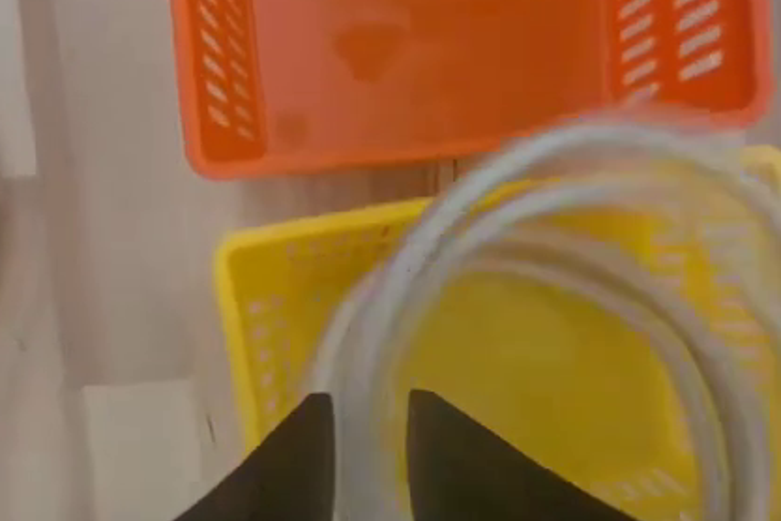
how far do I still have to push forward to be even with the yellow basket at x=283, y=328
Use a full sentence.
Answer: The forward distance from the fingertips along the approach axis to the yellow basket at x=283, y=328 is 9.0 cm.
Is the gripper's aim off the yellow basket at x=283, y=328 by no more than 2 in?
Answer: Yes
